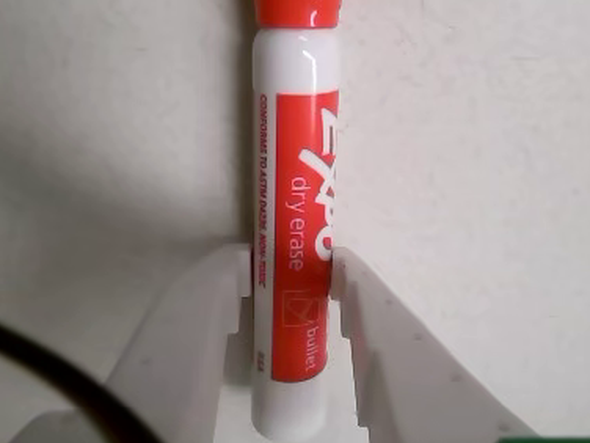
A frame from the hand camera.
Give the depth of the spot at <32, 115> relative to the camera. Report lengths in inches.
The spot at <32, 115> sits about 4.9 inches away.
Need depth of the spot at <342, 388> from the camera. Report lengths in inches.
About 6.5 inches.
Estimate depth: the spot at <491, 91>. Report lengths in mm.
Its depth is about 128 millimeters.
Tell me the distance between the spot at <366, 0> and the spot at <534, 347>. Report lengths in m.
~0.107 meters
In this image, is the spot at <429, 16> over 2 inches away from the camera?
Yes.
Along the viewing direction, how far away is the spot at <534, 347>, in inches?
Looks like 6.2 inches.
